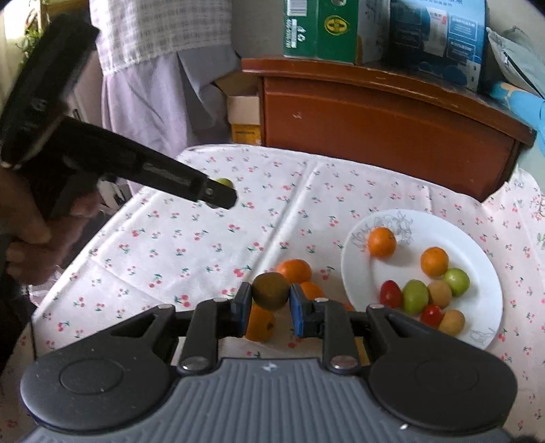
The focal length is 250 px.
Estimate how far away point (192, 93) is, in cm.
52.3
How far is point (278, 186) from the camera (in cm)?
36.9
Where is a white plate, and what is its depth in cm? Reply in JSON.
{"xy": [419, 231], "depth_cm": 28.5}
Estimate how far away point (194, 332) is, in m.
0.071
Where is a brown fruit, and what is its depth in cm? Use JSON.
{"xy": [439, 291], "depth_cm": 19.8}
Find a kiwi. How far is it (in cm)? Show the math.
Location: (269, 286)
Edges: (270, 272), (270, 310)
Size in pixels = 310 - 272 = 38 px
Real size ≈ 2.1 cm
Distance from the camera = focal length · real size / size in pixels = 250 · 2.1 / 38 = 13.8 cm
